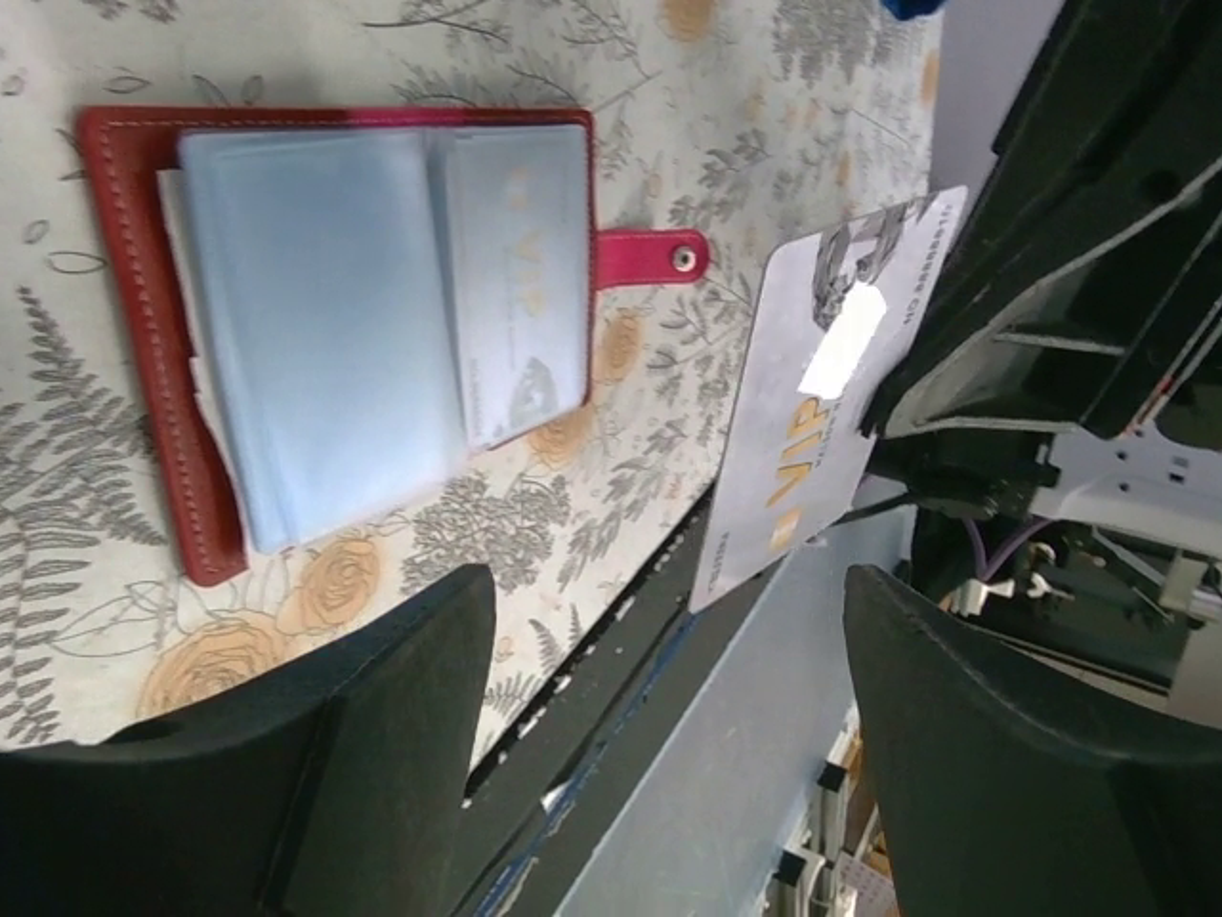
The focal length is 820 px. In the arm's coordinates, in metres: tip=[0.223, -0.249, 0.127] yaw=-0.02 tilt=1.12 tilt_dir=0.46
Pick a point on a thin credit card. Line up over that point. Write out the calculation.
Thin credit card: pixel (850, 276)
Spot straight below the gripper: (293, 454)
Gap right in the picture ≈ 0.024 m
Gap up in the picture ≈ 0.051 m
Picture right, in the arm's axes = (cos(yaw), sin(yaw)) = (cos(-0.02), sin(-0.02)) = (1.000, -0.020)
Picture up, in the arm's axes = (-sin(yaw), cos(yaw)) = (0.020, 1.000)
Move = gap right * picture right + gap up * picture up = 0.024 * (1.000, -0.020) + 0.051 * (0.020, 1.000) = (0.025, 0.051) m
Goal = tip + move = (0.223, -0.249) + (0.025, 0.051) = (0.248, -0.198) m
Length of the move = sqrt(0.025^2 + 0.051^2) = 0.057 m
Lined up before the move (within 0.02 m)? 0.057 >= 0.02, so no
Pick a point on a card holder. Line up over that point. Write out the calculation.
Card holder: pixel (125, 134)
Spot straight below the gripper: (293, 454)
Gap right in the picture ≈ -0.014 m
Gap up in the picture ≈ 0.072 m
Picture right, in the arm's axes = (cos(yaw), sin(yaw)) = (cos(-0.02), sin(-0.02)) = (1.000, -0.020)
Picture up, in the arm's axes = (-sin(yaw), cos(yaw)) = (0.020, 1.000)
Move = gap right * picture right + gap up * picture up = -0.014 * (1.000, -0.020) + 0.072 * (0.020, 1.000) = (-0.013, 0.072) m
Goal = tip + move = (0.223, -0.249) + (-0.013, 0.072) = (0.210, -0.177) m
Length of the move = sqrt((-0.013)^2 + 0.072^2) = 0.073 m
Lined up before the move (within 0.02 m)? 0.073 >= 0.02, so no
